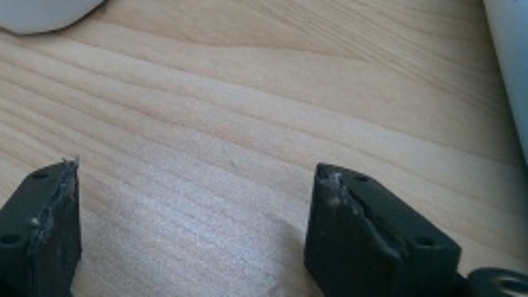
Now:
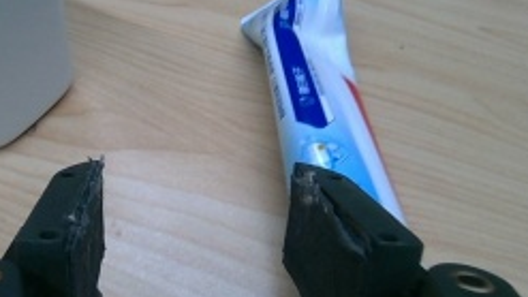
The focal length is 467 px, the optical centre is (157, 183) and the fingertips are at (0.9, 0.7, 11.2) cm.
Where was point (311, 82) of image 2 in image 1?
out of view
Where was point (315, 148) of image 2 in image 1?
out of view
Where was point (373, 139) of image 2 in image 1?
out of view
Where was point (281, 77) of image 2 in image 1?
out of view
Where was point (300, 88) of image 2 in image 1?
out of view
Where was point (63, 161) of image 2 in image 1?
[146, 57]
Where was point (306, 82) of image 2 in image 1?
out of view
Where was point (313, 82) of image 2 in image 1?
out of view
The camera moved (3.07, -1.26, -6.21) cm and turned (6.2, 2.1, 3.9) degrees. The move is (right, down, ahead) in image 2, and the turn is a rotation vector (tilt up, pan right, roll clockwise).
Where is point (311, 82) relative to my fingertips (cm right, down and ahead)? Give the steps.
Same point in image 1: out of view, so can't triangulate
Estimated depth ≈ 18.0 cm
Right of the camera = (x - centre x) · depth / focal length = (311 - 157) · 18.0 / 467 = 5.9 cm
Down from the camera = (y - centre y) · depth / focal length = (82 - 183) · 18.0 / 467 = -3.9 cm
From the fingertips = (right, down, depth) - fingertips = (5.9, -3.9, 18.0) - (0.9, 0.7, 11.2) = (5.0, -4.6, 6.8) cm
If I closed now, would that point be between the fingertips? no
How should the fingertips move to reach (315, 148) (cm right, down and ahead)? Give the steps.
Same point in image 1: out of view, so can't triangulate
Estimated depth ≈ 16.0 cm
Right of the camera = (x - centre x) · depth / focal length = (315 - 157) · 16.0 / 467 = 5.4 cm
Down from the camera = (y - centre y) · depth / focal length = (148 - 183) · 16.0 / 467 = -1.2 cm
From the fingertips = (right, down, depth) - fingertips = (5.4, -1.2, 16.0) - (0.9, 0.7, 11.2) = (4.5, -1.9, 4.8) cm
If I closed now, would that point be between the fingertips? no
